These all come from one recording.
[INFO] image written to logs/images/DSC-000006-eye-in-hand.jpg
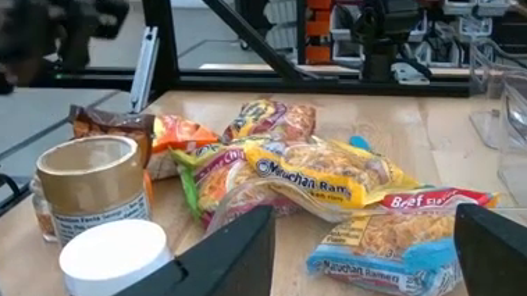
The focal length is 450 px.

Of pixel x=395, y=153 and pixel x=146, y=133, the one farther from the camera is pixel x=395, y=153.
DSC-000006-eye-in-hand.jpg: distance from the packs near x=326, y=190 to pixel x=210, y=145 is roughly 5.5 inches
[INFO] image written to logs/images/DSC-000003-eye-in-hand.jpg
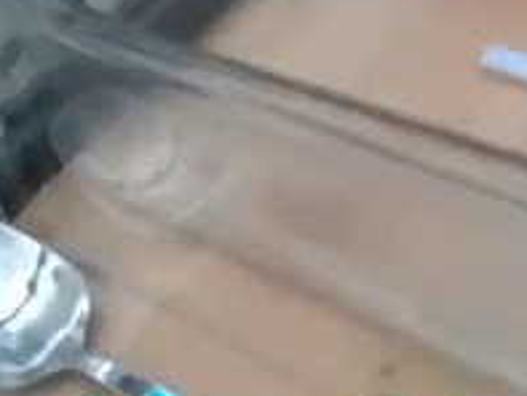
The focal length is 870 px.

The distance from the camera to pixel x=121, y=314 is 9.1 inches.
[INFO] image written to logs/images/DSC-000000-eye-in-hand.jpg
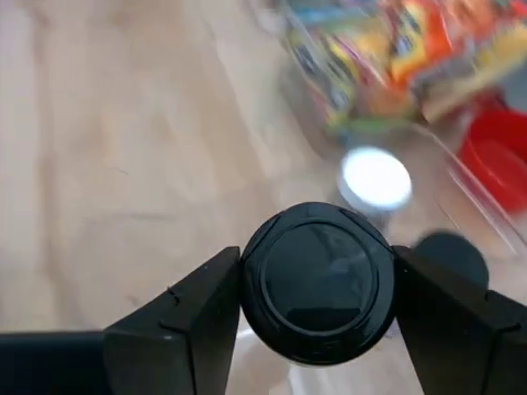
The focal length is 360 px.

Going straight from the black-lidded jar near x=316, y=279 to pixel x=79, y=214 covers 11.2 inches.
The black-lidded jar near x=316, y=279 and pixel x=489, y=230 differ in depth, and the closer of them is the black-lidded jar near x=316, y=279.
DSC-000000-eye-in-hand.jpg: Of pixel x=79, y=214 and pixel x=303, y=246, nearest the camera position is pixel x=303, y=246.
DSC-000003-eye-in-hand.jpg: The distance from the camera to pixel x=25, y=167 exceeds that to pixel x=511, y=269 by 1.7 inches.
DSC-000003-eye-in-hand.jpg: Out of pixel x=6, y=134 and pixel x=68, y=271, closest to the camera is pixel x=68, y=271.
